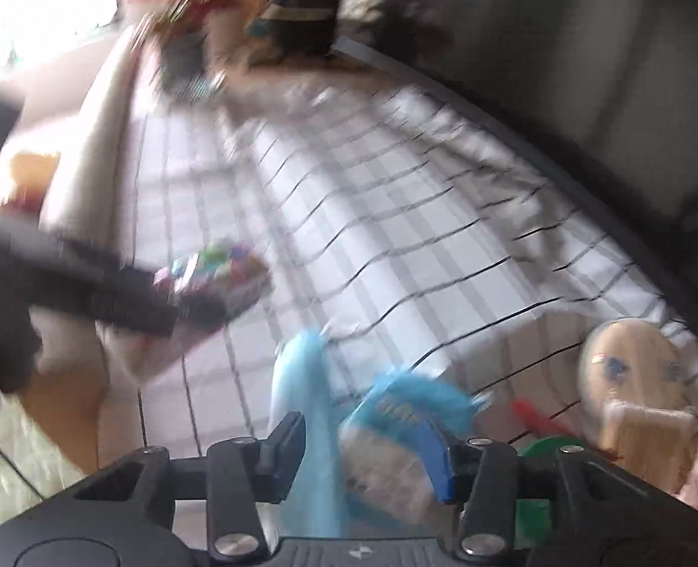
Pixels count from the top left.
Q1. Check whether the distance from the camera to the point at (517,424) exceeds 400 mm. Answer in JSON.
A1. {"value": false}

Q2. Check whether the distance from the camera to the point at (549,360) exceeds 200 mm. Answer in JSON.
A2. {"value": true}

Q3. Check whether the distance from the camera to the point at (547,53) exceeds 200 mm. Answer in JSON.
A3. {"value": true}

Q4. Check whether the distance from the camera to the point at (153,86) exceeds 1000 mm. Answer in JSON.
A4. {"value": false}

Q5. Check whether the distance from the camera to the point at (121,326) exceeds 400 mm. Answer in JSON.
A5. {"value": false}

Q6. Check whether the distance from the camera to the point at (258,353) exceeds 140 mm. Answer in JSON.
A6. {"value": true}

